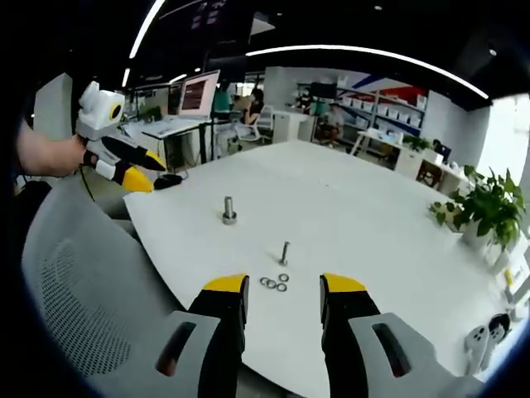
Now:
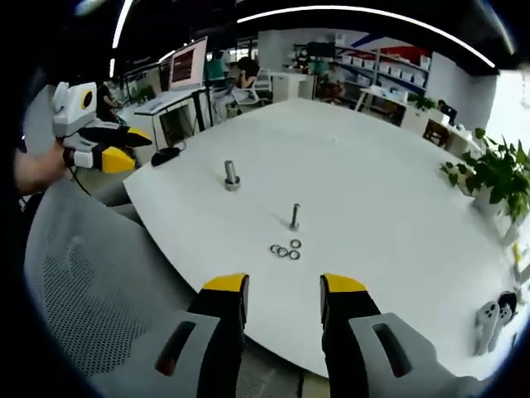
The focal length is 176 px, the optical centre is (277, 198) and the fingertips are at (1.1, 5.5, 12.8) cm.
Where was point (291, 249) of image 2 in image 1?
[279, 282]
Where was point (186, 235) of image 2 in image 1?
[182, 258]
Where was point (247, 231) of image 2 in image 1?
[239, 263]
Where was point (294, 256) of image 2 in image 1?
[282, 288]
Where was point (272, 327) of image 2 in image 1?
[260, 350]
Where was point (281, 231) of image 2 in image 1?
[271, 266]
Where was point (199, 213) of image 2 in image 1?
[196, 241]
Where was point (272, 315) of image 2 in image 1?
[259, 338]
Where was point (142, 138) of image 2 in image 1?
[157, 164]
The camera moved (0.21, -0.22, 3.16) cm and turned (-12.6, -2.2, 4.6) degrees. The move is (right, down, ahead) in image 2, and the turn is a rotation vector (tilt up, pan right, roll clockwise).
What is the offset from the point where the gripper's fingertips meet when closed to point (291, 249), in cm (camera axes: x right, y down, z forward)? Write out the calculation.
In image 1: (279, 282)
Lens distortion: too large to triangulate
Depth by eye ≈ 27.6 cm
Right of the camera ≈ 2.4 cm
Down from the camera ≈ 8.2 cm
Offset = (right, down, depth) - fingertips = (2.4, 8.2, 27.6) - (1.1, 5.5, 12.8) = (1.3, 2.7, 14.8) cm
Would closing now pinch that exact spot? no
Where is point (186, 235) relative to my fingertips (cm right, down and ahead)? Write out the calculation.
In image 1: (182, 258)
Lens distortion: too large to triangulate
Depth by eye ≈ 28.9 cm
Right of the camera ≈ -16.7 cm
Down from the camera ≈ 6.8 cm
Offset = (right, down, depth) - fingertips = (-16.7, 6.8, 28.9) - (1.1, 5.5, 12.8) = (-17.8, 1.3, 16.1) cm
Would closing now pinch that exact spot? no
